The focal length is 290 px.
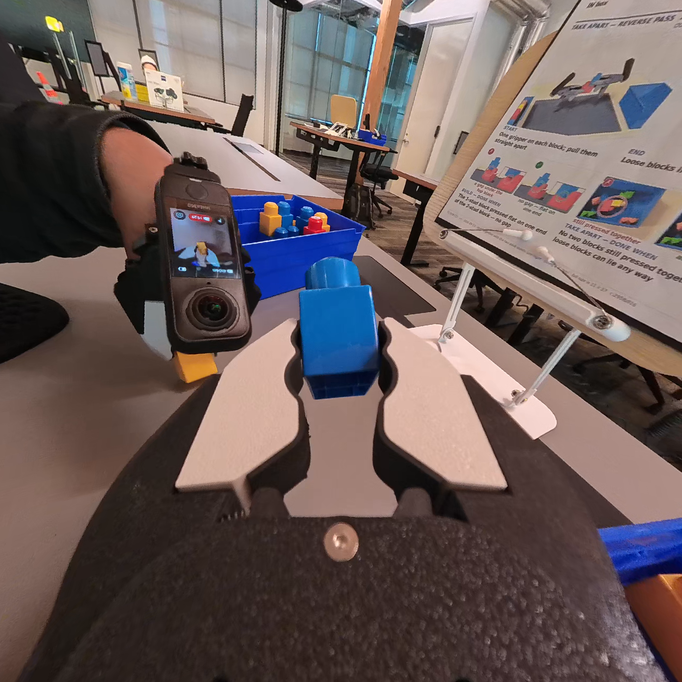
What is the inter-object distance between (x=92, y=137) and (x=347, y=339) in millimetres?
231

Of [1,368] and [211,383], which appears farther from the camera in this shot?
[1,368]

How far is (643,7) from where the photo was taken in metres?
0.248

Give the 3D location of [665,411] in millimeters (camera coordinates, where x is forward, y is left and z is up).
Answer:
(1648, -1869, -404)

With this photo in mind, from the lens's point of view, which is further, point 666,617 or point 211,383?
point 666,617

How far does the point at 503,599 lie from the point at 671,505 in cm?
44.5

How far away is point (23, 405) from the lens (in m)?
0.256

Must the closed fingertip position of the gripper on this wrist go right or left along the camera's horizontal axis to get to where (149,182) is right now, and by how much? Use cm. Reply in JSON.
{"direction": "left", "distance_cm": 14.1}

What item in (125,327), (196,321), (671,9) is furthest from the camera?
(125,327)

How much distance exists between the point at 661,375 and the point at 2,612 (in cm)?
296.4

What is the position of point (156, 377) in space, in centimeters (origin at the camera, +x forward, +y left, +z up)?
(30.8, 19.9, -3.9)

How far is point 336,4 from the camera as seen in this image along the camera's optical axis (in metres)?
4.897

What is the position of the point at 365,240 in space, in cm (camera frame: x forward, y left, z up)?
(81.5, -7.0, 28.6)

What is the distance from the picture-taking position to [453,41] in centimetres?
423.1

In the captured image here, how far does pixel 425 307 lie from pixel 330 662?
22.00 inches

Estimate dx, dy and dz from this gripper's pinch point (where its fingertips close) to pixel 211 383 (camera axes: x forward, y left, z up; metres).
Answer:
(-0.055, 0.041, -0.022)

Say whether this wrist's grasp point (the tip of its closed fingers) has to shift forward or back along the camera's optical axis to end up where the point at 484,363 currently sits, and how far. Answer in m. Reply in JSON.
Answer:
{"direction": "forward", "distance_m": 0.293}

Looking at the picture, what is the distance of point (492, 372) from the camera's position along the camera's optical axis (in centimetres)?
42.2

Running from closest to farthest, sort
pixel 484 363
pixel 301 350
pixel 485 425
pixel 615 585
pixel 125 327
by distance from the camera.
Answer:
pixel 615 585 < pixel 485 425 < pixel 301 350 < pixel 125 327 < pixel 484 363

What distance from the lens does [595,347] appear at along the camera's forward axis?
212.8 cm

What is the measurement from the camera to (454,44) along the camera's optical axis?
423.7cm

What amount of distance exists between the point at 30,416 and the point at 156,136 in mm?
262

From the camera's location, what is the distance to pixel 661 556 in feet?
0.664

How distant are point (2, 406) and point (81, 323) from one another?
125mm

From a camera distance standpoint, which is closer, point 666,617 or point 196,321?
point 196,321

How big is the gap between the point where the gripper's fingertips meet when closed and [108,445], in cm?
24.2

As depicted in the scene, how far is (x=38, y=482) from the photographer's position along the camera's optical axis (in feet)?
0.697
